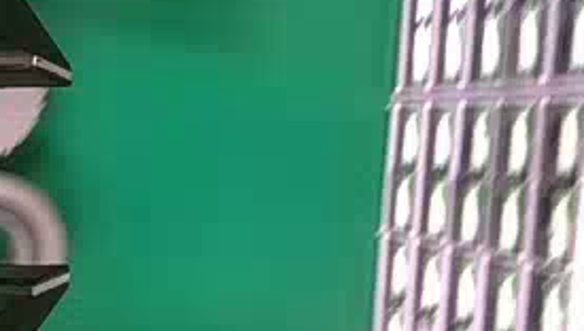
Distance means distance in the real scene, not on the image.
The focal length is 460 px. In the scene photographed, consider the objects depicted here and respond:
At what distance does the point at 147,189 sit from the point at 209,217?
66 millimetres

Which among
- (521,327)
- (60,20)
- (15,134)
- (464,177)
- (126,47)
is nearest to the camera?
(15,134)

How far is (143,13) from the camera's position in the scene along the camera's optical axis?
1.209 ft

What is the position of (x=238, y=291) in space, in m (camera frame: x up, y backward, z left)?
(-0.124, -0.446, 0.053)

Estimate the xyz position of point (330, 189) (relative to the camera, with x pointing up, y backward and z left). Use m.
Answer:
(-0.028, -0.524, -0.042)

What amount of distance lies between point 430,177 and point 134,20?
0.356 meters

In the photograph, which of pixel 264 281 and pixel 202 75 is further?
pixel 264 281

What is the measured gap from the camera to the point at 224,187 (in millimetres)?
430

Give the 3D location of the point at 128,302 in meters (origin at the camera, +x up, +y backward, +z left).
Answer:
(-0.114, -0.371, 0.136)

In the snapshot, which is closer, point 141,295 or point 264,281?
point 141,295

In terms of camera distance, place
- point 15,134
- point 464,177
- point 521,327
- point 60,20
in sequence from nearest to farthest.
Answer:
point 15,134, point 60,20, point 521,327, point 464,177

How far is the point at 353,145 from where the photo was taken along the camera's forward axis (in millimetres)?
548

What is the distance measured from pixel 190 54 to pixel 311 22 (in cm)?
15.3

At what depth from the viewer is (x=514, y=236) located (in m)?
0.463

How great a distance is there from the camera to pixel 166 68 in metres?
0.385

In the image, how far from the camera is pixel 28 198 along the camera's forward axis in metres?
0.273

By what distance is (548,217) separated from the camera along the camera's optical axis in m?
0.442

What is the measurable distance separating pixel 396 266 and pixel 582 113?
0.842 ft

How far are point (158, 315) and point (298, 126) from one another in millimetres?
233

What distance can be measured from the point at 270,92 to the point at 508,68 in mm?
243

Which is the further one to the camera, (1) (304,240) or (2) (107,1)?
(1) (304,240)

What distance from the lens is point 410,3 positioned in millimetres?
573

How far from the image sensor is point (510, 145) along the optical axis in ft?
1.540
